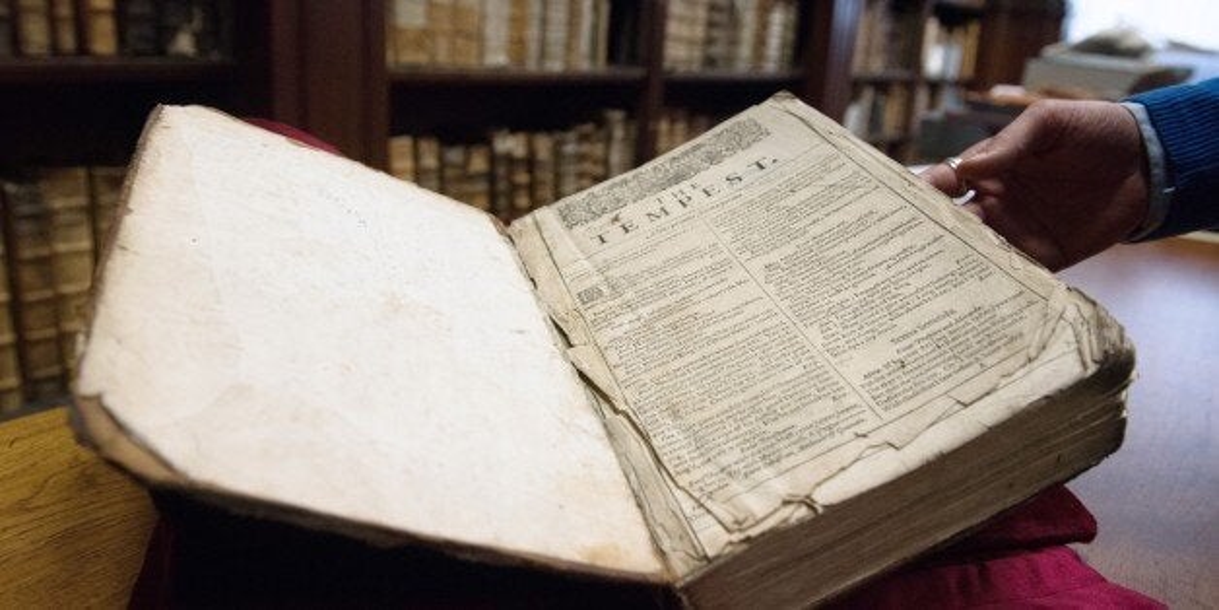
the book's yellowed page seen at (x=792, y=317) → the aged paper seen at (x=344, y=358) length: 0.212 m
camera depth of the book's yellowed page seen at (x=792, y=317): 0.537 m
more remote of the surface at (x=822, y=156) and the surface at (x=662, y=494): The surface at (x=822, y=156)
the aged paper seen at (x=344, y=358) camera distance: 0.459 m
